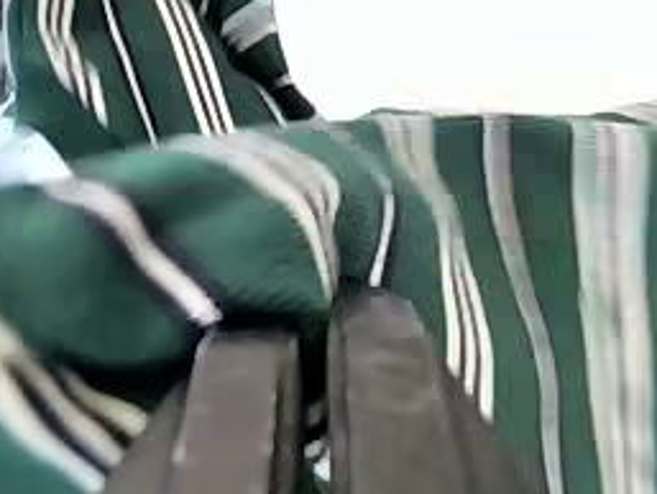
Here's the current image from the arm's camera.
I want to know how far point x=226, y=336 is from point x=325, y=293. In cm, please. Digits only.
1.3

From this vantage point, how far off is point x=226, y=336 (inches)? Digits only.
3.5

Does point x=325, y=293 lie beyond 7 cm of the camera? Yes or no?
yes

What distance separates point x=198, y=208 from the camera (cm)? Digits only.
9.8

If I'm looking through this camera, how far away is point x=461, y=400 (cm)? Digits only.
7.6

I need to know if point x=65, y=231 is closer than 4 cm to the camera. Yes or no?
no

